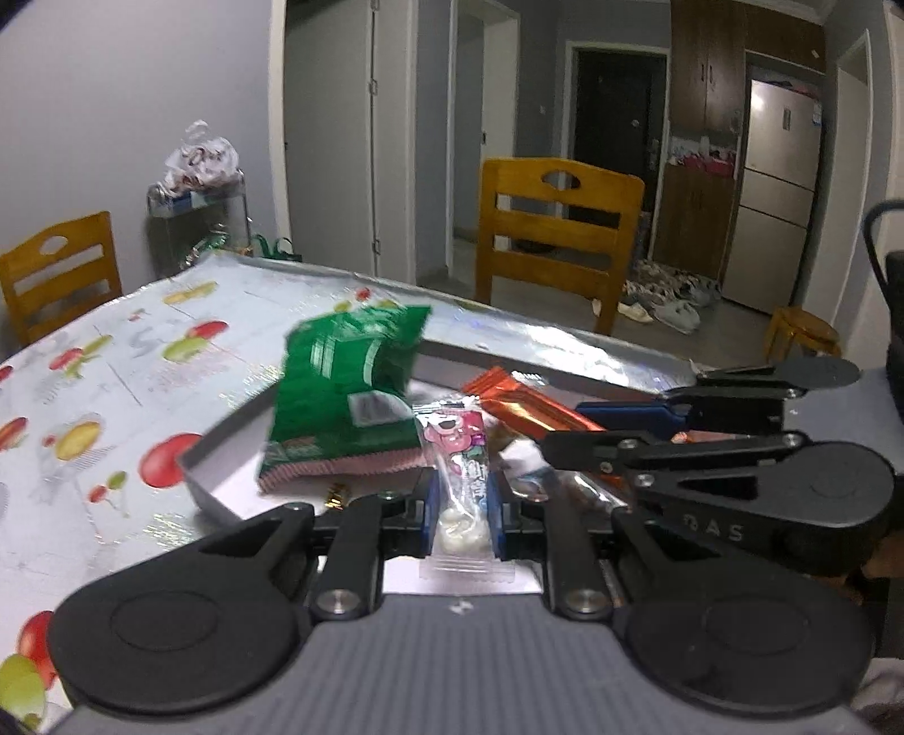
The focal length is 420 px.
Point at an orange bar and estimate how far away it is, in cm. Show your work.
Location: (526, 405)
Endpoints: (519, 433), (542, 393)
Size in pixels = sqrt((542 - 519)^2 + (433 - 393)^2) = 46 px
True size: about 2.4 cm
Depth = focal length * true size / size in pixels = 420 * 2.4 / 46 = 21.9 cm
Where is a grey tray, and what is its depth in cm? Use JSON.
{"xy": [209, 453], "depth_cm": 22.0}
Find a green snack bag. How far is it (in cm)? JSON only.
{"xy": [345, 396], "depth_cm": 21.4}
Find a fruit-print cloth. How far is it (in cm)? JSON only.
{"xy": [102, 368], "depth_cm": 35.1}
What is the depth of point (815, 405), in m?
0.122
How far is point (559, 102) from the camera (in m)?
3.199
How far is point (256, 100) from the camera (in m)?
1.271
